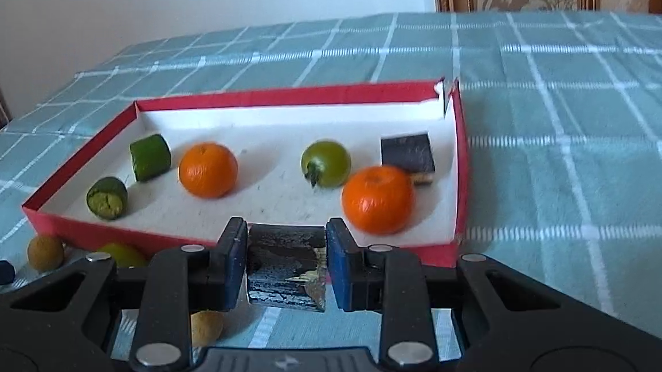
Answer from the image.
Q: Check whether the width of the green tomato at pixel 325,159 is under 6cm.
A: yep
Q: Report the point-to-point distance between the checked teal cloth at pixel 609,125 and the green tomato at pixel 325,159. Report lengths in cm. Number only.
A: 24.4
